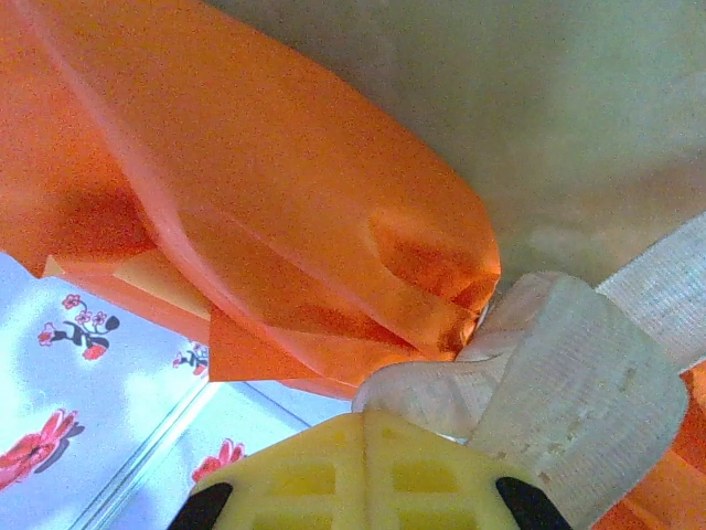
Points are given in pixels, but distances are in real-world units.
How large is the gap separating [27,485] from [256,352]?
25.20 inches

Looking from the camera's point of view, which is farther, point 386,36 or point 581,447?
point 386,36

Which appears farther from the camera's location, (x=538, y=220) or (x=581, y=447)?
(x=538, y=220)

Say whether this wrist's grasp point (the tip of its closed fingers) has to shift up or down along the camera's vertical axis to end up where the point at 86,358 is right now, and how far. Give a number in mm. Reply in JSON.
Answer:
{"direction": "down", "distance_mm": 82}

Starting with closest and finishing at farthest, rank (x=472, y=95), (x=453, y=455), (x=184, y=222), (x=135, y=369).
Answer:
(x=453, y=455) → (x=184, y=222) → (x=472, y=95) → (x=135, y=369)

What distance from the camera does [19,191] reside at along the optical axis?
12.4 cm

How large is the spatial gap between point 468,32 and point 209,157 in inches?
2.68

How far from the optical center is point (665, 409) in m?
0.08

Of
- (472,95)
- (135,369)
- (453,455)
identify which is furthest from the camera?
(135,369)

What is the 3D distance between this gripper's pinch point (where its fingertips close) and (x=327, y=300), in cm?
3.3

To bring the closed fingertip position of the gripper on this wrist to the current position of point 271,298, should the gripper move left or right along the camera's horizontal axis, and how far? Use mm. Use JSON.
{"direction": "left", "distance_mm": 22}

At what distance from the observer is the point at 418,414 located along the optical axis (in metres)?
0.09

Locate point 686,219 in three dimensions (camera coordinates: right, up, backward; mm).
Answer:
(82, 12, -106)

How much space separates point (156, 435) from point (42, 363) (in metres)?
0.30

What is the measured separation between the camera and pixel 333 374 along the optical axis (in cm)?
11.9

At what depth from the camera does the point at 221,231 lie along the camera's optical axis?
9.4cm

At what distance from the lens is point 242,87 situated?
92mm

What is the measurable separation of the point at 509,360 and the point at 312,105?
2.77 inches

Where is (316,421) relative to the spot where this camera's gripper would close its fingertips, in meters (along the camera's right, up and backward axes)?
(-0.061, -0.193, -0.540)

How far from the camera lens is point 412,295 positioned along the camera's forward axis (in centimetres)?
10.7

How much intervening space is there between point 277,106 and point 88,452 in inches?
28.44

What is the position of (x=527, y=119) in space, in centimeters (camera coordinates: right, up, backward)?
(4.4, 3.8, -11.0)

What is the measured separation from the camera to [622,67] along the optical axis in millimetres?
90

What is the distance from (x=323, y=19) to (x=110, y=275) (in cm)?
10.3

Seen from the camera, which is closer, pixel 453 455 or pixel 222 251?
pixel 453 455

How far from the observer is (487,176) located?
5.15 inches

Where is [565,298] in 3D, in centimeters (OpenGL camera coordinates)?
(4.4, -0.7, -9.0)
